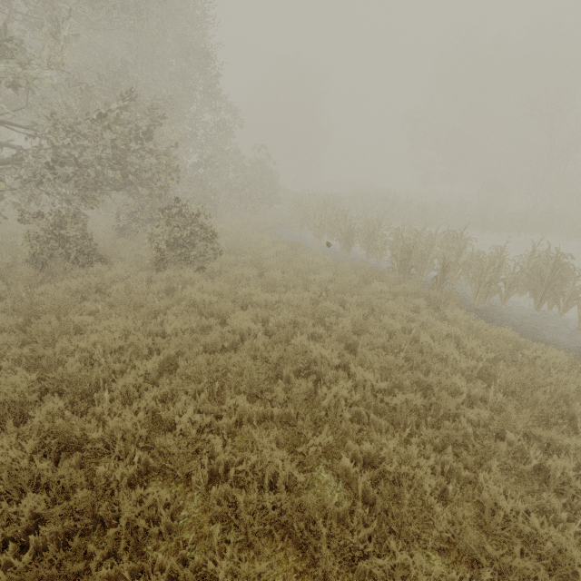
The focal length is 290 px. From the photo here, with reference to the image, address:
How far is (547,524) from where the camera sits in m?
3.03

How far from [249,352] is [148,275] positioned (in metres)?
5.24

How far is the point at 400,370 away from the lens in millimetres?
5086

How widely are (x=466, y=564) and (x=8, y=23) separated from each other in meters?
17.6

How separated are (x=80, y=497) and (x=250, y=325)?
377cm

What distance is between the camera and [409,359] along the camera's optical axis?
5980 mm

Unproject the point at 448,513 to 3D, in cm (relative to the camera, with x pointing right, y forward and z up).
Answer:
(178, 329, -252)

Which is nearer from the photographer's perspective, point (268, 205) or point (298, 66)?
point (268, 205)

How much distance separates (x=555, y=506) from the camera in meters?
3.33

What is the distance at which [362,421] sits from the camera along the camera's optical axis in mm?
4633

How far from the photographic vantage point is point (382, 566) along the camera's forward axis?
2.82 metres

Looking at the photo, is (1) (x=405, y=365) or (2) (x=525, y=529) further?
(1) (x=405, y=365)

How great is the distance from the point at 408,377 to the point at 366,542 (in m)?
2.81

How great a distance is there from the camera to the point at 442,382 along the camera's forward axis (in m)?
5.00

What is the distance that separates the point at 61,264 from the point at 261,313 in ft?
25.7

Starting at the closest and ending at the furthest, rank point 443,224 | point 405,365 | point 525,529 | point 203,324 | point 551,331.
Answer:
1. point 525,529
2. point 405,365
3. point 203,324
4. point 551,331
5. point 443,224

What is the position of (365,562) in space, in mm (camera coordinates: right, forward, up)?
(723, 2803, -2623)

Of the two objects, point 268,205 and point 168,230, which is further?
point 268,205

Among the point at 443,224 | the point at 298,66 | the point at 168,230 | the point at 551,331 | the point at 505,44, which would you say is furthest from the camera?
the point at 298,66

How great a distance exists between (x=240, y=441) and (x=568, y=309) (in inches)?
389

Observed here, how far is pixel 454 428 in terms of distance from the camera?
14.5 ft
